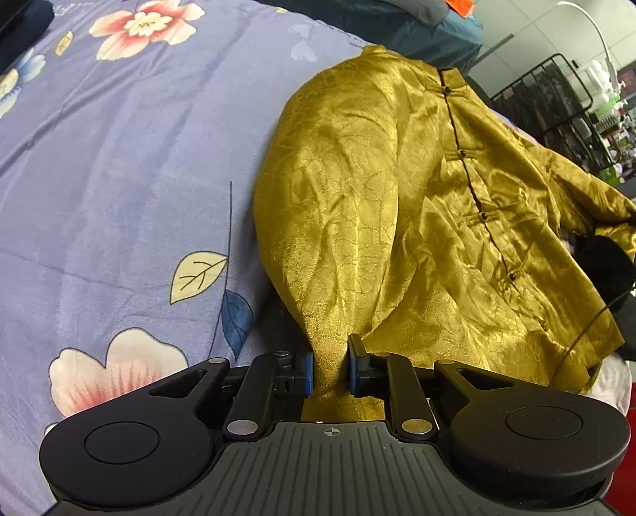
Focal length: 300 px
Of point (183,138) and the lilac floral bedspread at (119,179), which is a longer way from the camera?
It would be point (183,138).
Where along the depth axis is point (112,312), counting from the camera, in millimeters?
About 160 millimeters.
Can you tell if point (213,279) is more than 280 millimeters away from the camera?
no
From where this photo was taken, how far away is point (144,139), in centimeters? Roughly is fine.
Around 19 centimeters.
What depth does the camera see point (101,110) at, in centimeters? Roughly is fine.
18 centimeters, roughly.
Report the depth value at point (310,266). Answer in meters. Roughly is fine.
Looks like 0.14 meters.
